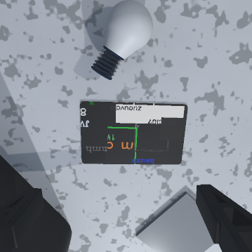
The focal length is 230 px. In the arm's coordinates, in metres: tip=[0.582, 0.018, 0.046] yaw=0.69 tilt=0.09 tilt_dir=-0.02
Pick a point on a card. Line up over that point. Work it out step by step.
Card: pixel (132, 132)
Spot straight below the gripper: (119, 144)
Offset right in the picture ≈ 0.011 m
Offset up in the picture ≈ 0.009 m
Picture right, in the arm's axes = (cos(yaw), sin(yaw)) = (cos(0.69), sin(0.69)) = (0.771, 0.637)
Picture up, in the arm's axes = (-sin(yaw), cos(yaw)) = (-0.637, 0.771)
Move = offset right * picture right + offset up * picture up = 0.011 * (0.771, 0.637) + 0.009 * (-0.637, 0.771) = (0.003, 0.014) m
Target = tip + move = (0.582, 0.018) + (0.003, 0.014) = (0.585, 0.032) m
Distance to move = sqrt(0.003^2 + 0.014^2) = 0.014 m
Lined up already (within 0.02 m)? 0.014 < 0.02, so yes
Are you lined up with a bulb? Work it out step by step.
Bulb: pixel (123, 35)
Spot straight below the gripper: (119, 144)
Offset right in the picture ≈ 0.007 m
Offset up in the picture ≈ 0.082 m
Picture right, in the arm's axes = (cos(yaw), sin(yaw)) = (cos(0.69), sin(0.69)) = (0.771, 0.637)
Picture up, in the arm's axes = (-sin(yaw), cos(yaw)) = (-0.637, 0.771)
Move = offset right * picture right + offset up * picture up = 0.007 * (0.771, 0.637) + 0.082 * (-0.637, 0.771) = (-0.047, 0.068) m
Target = tip + move = (0.582, 0.018) + (-0.047, 0.068) = (0.535, 0.086) m
Distance to move = sqrt((-0.047)^2 + 0.068^2) = 0.083 m
Lined up (within 0.02 m)? 0.083 >= 0.02, so no
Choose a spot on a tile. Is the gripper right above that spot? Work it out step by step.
Tile: pixel (177, 232)
Spot straight below the gripper: (119, 144)
Offset right in the picture ≈ 0.052 m
Offset up in the picture ≈ -0.094 m
Picture right, in the arm's axes = (cos(yaw), sin(yaw)) = (cos(0.69), sin(0.69)) = (0.771, 0.637)
Picture up, in the arm's axes = (-sin(yaw), cos(yaw)) = (-0.637, 0.771)
Move = offset right * picture right + offset up * picture up = 0.052 * (0.771, 0.637) + (-0.094) * (-0.637, 0.771) = (0.100, -0.039) m
Target = tip + move = (0.582, 0.018) + (0.100, -0.039) = (0.682, -0.021) m
Distance to move = sqrt(0.100^2 + (-0.039)^2) = 0.107 m
Lined up (within 0.02 m)? 0.107 >= 0.02, so no
